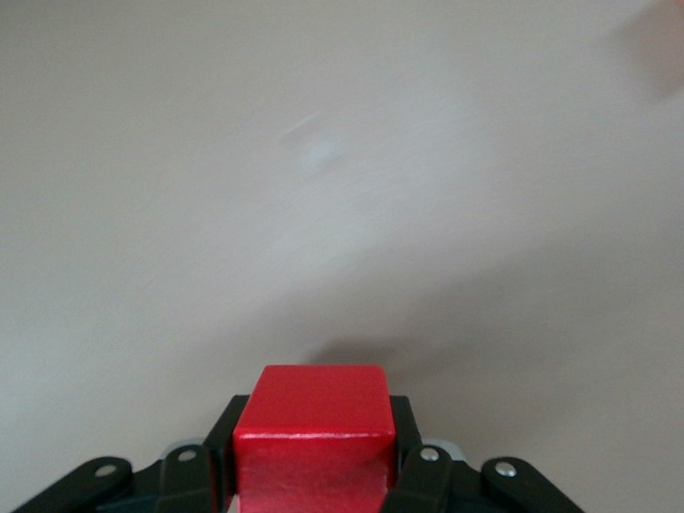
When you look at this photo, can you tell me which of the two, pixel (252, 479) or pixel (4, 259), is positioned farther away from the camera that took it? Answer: pixel (4, 259)
